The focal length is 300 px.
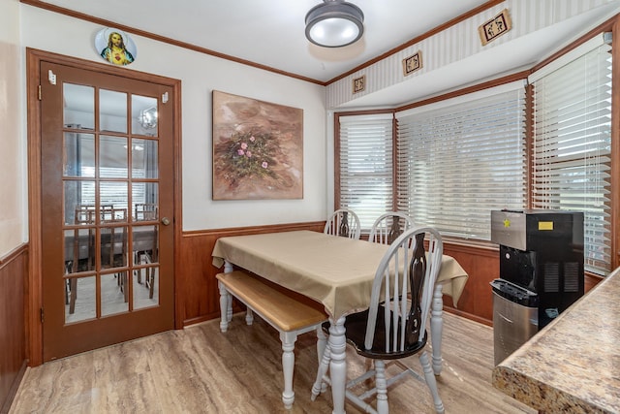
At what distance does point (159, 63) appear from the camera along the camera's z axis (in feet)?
8.43

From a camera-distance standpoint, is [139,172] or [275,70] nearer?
[139,172]

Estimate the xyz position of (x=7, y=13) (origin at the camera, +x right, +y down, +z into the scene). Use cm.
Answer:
(-178, -114, 178)

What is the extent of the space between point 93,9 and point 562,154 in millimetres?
3511

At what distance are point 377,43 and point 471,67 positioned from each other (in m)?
0.82

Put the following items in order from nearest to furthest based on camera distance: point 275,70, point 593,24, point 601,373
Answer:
point 601,373 < point 593,24 < point 275,70

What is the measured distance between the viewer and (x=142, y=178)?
2514 millimetres

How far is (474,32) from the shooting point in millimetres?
2221

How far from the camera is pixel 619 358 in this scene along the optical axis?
521 mm

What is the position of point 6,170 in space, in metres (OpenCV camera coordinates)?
(-1.71, -0.21, 1.71)

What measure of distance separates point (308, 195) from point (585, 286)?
2473mm

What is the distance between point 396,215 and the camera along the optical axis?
9.10 feet

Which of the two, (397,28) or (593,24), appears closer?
(593,24)

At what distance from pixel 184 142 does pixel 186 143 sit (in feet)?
0.06

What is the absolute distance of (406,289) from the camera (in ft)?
4.84

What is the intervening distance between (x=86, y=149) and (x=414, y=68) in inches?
108

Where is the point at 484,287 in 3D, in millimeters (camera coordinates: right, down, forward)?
(1551, 713, 2693)

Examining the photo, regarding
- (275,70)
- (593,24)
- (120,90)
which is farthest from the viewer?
(275,70)

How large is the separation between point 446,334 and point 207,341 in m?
1.97

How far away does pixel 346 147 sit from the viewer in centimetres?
367

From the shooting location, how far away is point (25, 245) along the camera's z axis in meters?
2.03

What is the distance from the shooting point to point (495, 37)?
2113 mm
